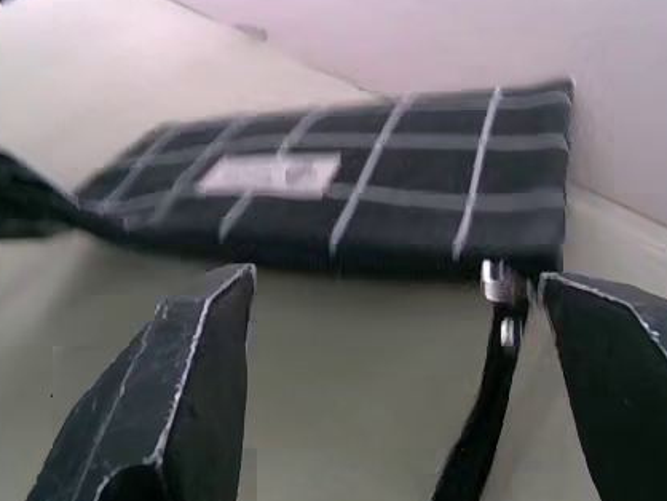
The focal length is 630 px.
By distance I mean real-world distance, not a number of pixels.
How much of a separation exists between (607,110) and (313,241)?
0.130m

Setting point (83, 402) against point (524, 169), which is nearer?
point (83, 402)

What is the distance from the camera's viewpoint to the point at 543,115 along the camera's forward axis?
0.747 ft

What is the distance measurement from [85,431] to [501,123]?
20.0 centimetres

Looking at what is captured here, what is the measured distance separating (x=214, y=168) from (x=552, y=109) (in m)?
0.139

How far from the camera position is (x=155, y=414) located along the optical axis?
0.063 meters

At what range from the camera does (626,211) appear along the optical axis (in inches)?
8.30

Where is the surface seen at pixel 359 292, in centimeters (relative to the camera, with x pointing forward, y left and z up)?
(22.8, -1.0, -1.5)

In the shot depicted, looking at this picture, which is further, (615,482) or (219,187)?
(219,187)

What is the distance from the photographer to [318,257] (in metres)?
0.212

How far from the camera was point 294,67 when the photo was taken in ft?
1.143

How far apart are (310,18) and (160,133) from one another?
126mm

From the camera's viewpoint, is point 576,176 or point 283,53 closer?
point 576,176

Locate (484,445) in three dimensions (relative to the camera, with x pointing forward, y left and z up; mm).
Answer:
(170, -40, -52)

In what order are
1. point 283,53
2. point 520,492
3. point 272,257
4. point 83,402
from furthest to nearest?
point 283,53 → point 272,257 → point 520,492 → point 83,402

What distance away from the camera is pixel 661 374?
0.224ft

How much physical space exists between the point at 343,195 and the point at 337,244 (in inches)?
1.01

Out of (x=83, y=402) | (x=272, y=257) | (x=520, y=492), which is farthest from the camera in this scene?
(x=272, y=257)

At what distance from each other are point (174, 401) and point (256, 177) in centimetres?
19.4

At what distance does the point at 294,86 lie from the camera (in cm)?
33.4

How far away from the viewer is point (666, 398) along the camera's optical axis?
67 millimetres

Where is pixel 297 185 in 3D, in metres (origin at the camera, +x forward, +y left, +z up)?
(0.239, 0.013, 0.025)

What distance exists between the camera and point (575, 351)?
0.299 feet
